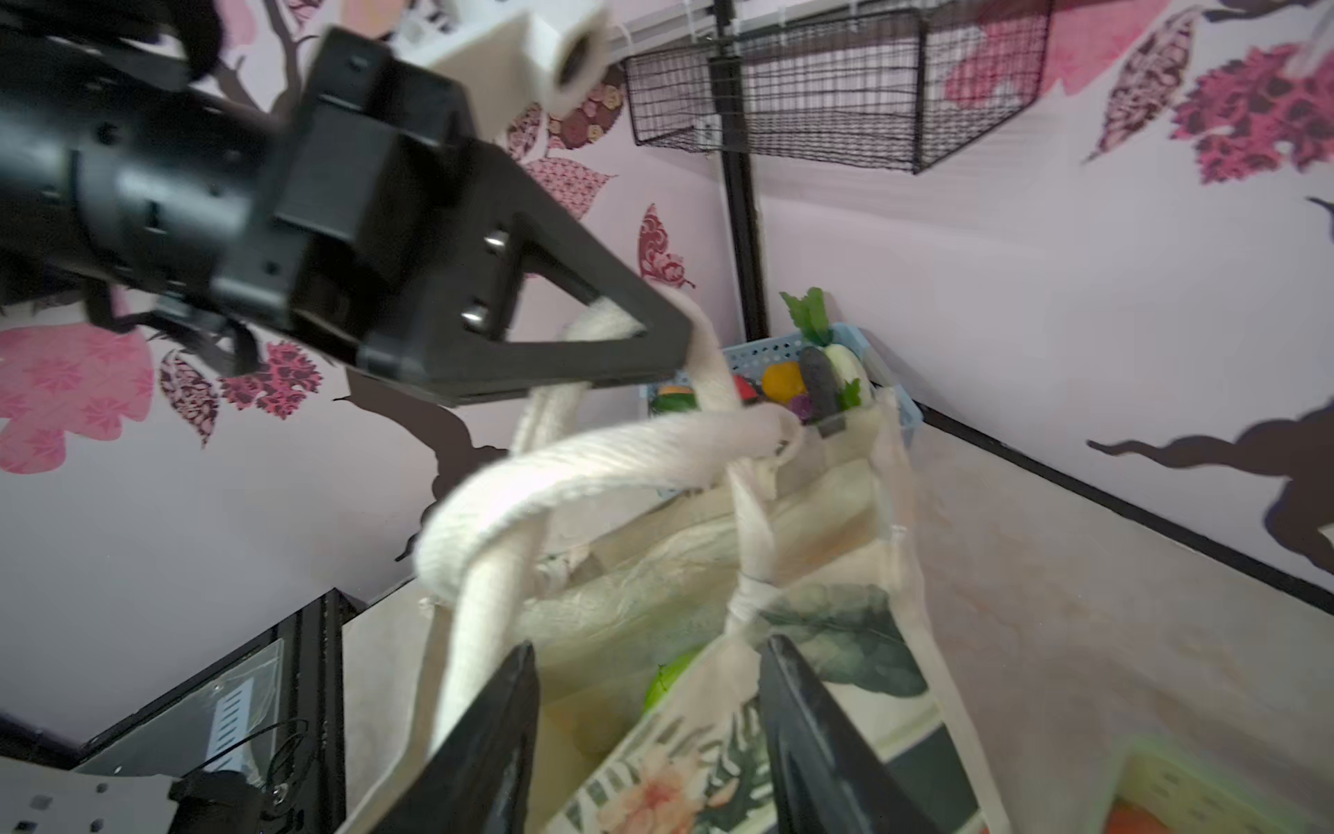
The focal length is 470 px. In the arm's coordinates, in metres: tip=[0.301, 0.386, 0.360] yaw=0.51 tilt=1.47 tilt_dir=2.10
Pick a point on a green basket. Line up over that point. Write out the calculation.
Green basket: at (1197, 800)
Where the gripper would land: below the picture
Gap right in the picture ≈ 0.234 m
Gap up in the picture ≈ 0.044 m
Picture right, in the arm's axes = (cos(yaw), sin(yaw)) = (cos(0.51), sin(0.51)) = (0.873, 0.488)
Picture up, in the arm's axes = (-sin(yaw), cos(yaw)) = (-0.488, 0.873)
Move = gap right × picture right + gap up × picture up = 0.234 × (0.873, 0.488) + 0.044 × (-0.488, 0.873) = (0.183, 0.153) m
New position = tip + move = (0.301, 0.386) + (0.183, 0.153) = (0.484, 0.539) m
Distance to move = √(0.183² + 0.153²) = 0.239 m
Lined up to begin with (within 0.02 m)? 0.239 ≥ 0.02, so no
